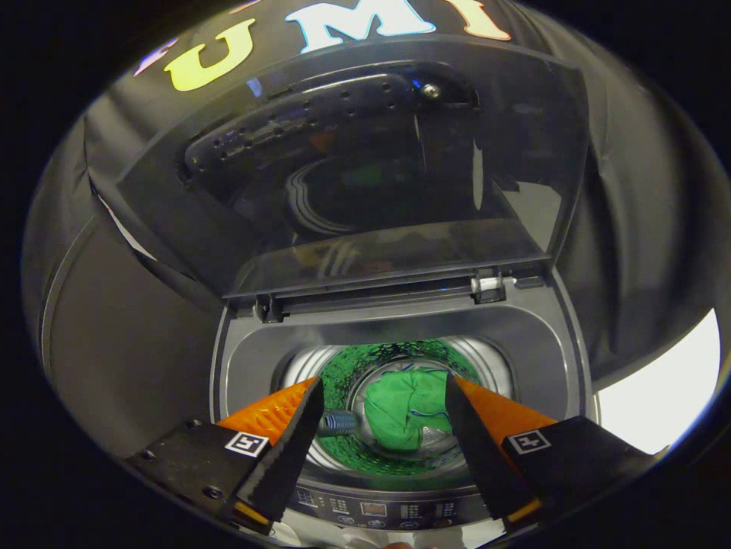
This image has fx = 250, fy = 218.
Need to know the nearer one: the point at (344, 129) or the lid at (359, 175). The point at (344, 129)
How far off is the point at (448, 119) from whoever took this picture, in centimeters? 10.5cm
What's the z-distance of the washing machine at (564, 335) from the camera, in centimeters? 15.2cm
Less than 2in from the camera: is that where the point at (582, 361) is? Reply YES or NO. NO
